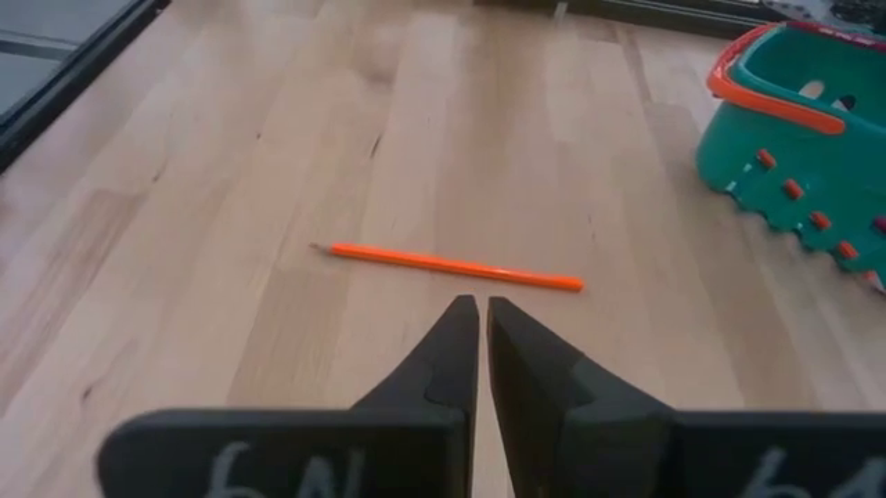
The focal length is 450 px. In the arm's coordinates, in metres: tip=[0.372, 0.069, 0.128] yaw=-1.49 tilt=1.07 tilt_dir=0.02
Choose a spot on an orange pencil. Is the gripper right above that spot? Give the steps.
Orange pencil: pixel (450, 266)
Going straight down, the gripper lands at: (433, 476)
Error right in the picture ≈ 0.008 m
Error up in the picture ≈ 0.120 m
Picture right, in the arm's axes = (cos(yaw), sin(yaw)) = (cos(-1.49), sin(-1.49)) = (0.081, -0.997)
Picture up, in the arm's axes = (-sin(yaw), cos(yaw)) = (0.997, 0.081)
Move = error right × picture right + error up × picture up = 0.008 × (0.081, -0.997) + 0.120 × (0.997, 0.081) = (0.120, 0.002) m
New position = tip + move = (0.372, 0.069) + (0.120, 0.002) = (0.492, 0.071) m
Length of the move = √(0.120² + 0.002²) = 0.120 m
Lined up (within 0.02 m)? 0.120 ≥ 0.02, so no
